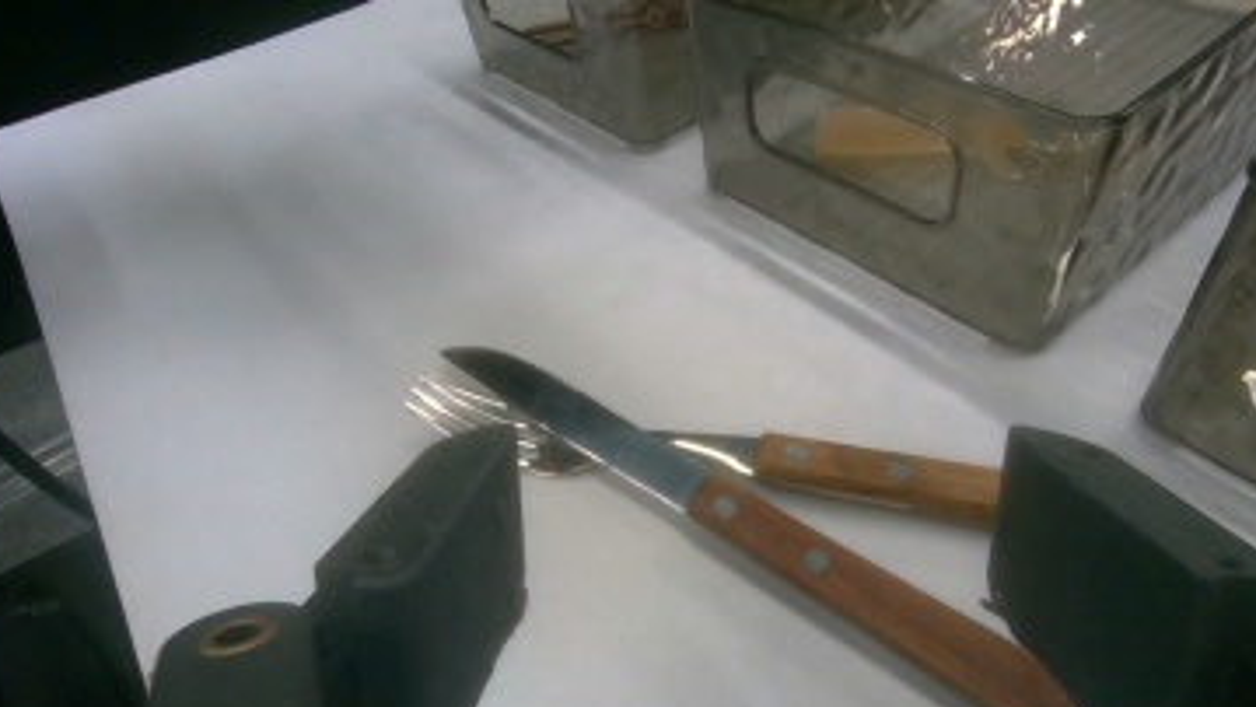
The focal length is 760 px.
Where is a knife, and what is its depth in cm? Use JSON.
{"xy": [939, 638], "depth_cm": 16.6}
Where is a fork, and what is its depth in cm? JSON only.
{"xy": [932, 488], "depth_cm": 19.0}
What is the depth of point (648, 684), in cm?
17.8
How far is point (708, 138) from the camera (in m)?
0.288
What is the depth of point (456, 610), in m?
0.075
